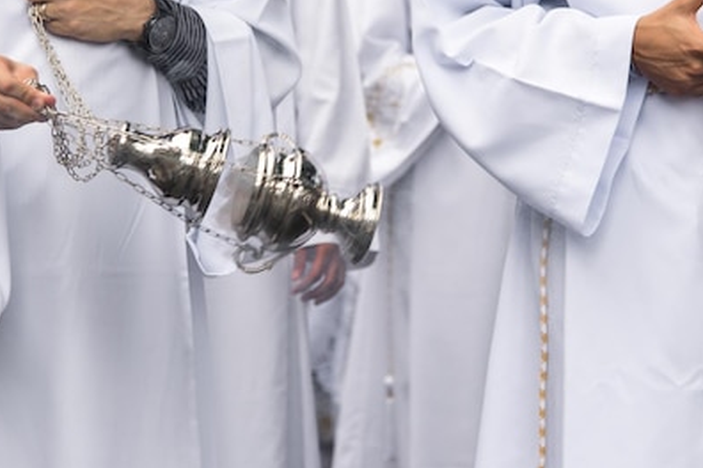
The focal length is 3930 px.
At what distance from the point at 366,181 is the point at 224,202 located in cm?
287

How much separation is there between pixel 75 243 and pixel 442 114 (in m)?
0.70

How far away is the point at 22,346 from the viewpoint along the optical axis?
6.79m

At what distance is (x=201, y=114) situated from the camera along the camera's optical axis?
7.09m

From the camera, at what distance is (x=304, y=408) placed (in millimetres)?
8851

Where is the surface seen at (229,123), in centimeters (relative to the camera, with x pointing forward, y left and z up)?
(703, 22, 20)

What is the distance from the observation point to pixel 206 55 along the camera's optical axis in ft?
22.8

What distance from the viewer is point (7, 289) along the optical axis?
21.5 feet

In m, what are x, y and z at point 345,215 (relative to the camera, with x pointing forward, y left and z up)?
(6.61, 0.01, 0.03)

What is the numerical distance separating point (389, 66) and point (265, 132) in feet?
11.2

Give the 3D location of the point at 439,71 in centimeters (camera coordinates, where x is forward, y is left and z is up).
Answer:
(708, -16, 29)

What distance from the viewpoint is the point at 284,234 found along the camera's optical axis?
6.46 metres

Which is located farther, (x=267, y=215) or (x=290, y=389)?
(x=290, y=389)

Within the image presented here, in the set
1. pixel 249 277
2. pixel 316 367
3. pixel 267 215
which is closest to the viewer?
pixel 267 215

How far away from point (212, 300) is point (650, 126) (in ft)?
6.62

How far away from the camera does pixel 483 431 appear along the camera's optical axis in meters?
7.11

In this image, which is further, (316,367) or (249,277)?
(316,367)

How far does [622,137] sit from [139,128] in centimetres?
94

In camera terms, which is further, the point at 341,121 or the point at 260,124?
the point at 341,121

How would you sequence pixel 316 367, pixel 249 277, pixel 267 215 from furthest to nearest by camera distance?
1. pixel 316 367
2. pixel 249 277
3. pixel 267 215

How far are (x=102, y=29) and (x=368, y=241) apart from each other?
1.93 feet

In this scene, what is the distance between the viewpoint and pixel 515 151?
22.5ft

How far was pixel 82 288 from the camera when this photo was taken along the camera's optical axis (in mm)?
6852
